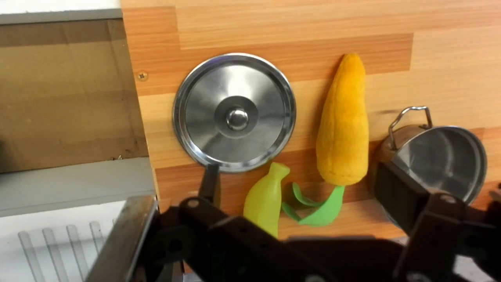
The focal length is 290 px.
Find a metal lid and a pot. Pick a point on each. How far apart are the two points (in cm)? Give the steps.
Metal lid: pixel (236, 117), depth ≈ 23.4 cm
Pot: pixel (444, 156), depth ≈ 24.5 cm
Gap in the image plane ≈ 17.9 cm
Depth gap = 24.5 - 23.4 = 1.1 cm
Total distance = √(gap in the image plane² + depth gap²) = √(17.9² + 1.1²) = 17.9 cm
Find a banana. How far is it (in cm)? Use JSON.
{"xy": [263, 198], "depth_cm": 24.2}
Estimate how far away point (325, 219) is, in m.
0.241
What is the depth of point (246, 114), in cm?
23.5
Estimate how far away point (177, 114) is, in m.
0.226
